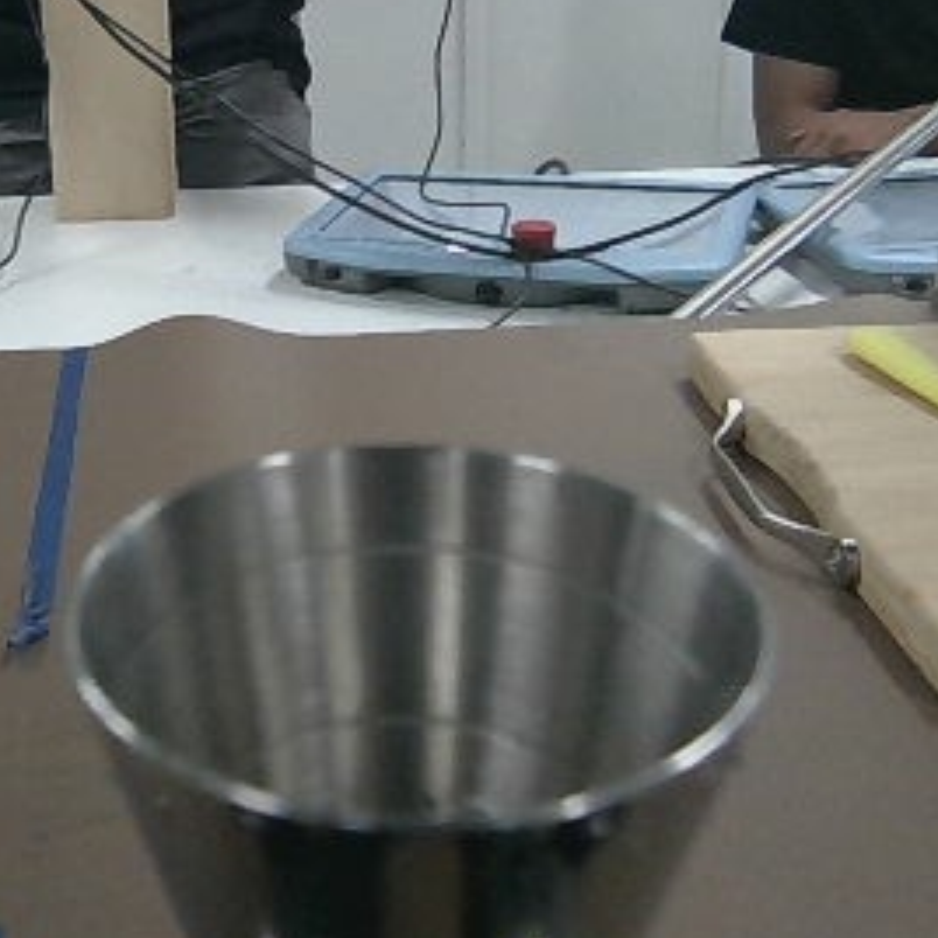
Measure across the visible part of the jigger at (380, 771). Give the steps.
True size ≈ 5.2 cm
Edge pixels: (117, 771), (719, 771)
Size in pixels = 719 - 117 = 602 px
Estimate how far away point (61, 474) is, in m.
0.552
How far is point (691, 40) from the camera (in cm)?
261.0
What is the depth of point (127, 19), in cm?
124.0
